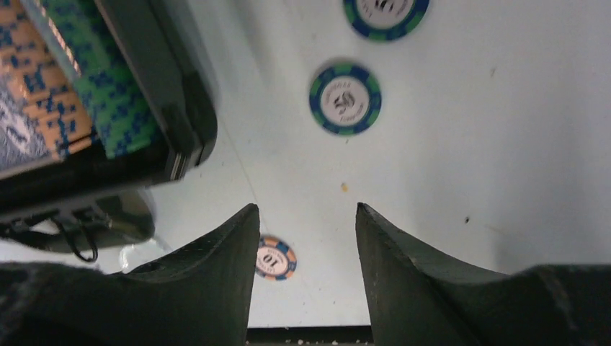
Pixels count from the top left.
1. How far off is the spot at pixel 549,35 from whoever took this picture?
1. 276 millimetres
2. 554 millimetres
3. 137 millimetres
3. 137 millimetres
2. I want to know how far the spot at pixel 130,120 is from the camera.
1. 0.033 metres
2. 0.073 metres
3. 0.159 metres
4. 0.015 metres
3. 0.159 metres
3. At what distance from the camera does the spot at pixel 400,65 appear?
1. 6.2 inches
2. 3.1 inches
1. 6.2 inches
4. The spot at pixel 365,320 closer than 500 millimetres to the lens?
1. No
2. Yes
2. Yes
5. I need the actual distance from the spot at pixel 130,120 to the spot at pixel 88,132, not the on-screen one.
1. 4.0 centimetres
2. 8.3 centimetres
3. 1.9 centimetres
1. 4.0 centimetres
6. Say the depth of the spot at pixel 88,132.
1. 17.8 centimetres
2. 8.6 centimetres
1. 17.8 centimetres
